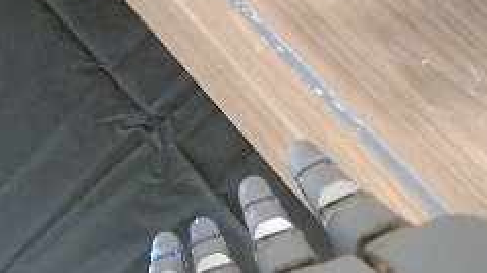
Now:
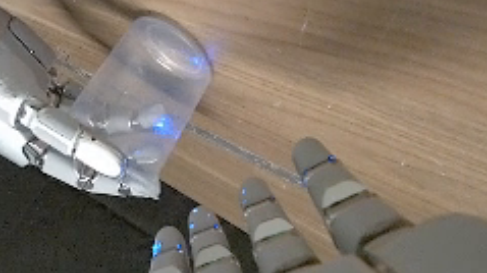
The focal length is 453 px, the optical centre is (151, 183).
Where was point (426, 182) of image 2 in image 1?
[442, 97]
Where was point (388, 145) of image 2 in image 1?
[417, 31]
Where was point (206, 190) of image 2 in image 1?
[172, 28]
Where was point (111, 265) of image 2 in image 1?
[47, 83]
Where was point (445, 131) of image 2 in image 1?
out of view
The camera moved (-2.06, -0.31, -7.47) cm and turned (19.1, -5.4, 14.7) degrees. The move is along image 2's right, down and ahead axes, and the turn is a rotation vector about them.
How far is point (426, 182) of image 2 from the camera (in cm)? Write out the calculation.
Same point in image 1: (442, 97)
Lens distortion: small, but non-square pixels can throw off triangulation
Estimated depth ≈ 26.8 cm
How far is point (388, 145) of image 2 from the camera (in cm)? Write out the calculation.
Same point in image 1: (417, 31)
Lens distortion: small, but non-square pixels can throw off triangulation
Estimated depth ≈ 26.4 cm
